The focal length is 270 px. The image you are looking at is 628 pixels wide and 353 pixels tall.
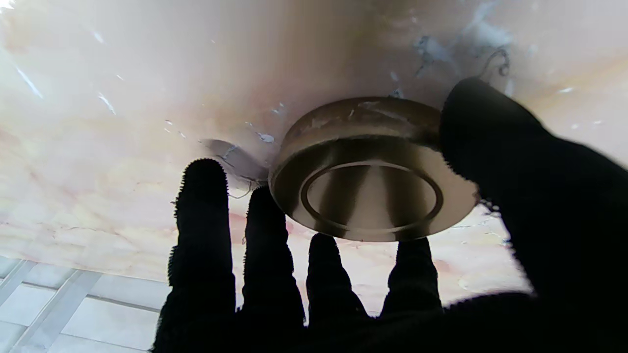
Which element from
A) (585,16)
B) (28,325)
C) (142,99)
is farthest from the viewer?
(28,325)

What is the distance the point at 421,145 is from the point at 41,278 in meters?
0.578

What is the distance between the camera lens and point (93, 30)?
8.4cm

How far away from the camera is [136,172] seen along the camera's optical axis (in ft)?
0.478

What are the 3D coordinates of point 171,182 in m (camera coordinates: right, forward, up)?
(-0.082, 0.149, -0.005)

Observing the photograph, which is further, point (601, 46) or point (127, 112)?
point (127, 112)

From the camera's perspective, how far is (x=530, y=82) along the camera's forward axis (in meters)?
0.082

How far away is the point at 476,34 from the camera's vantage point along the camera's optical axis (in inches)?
2.89

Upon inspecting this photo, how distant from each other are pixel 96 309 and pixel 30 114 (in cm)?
38.8

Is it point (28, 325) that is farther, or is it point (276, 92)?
point (28, 325)

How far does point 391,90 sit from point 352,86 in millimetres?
13

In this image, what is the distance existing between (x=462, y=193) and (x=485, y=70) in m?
0.049

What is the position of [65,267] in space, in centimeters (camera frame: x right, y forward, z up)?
(-39.6, 41.1, -14.8)

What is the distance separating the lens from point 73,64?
0.312 feet

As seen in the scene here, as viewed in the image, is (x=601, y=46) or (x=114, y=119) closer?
(x=601, y=46)

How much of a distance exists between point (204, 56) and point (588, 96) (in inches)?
4.87

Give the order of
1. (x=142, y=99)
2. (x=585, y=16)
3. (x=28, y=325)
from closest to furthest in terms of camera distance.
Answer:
1. (x=585, y=16)
2. (x=142, y=99)
3. (x=28, y=325)

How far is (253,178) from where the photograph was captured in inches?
5.63

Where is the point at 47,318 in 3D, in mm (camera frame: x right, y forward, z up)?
(-378, 365, -203)

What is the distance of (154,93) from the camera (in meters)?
0.102

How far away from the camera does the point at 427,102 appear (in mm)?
93

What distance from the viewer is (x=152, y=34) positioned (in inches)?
3.28

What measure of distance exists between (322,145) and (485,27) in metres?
0.059
